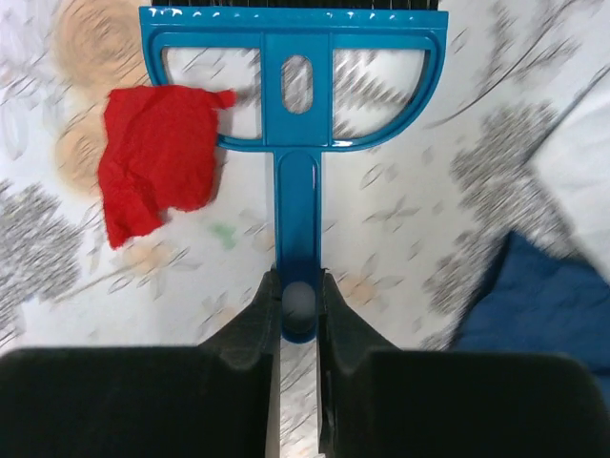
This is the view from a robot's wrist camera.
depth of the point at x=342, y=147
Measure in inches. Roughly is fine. Close to 6 inches.
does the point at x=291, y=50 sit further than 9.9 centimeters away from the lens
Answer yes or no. yes
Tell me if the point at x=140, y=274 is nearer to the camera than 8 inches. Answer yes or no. yes
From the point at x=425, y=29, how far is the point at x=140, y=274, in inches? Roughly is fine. Looks like 6 inches.
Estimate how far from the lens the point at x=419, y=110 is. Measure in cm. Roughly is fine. 14 centimeters, roughly.
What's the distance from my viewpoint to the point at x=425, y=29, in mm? About 131 millimeters from the camera.
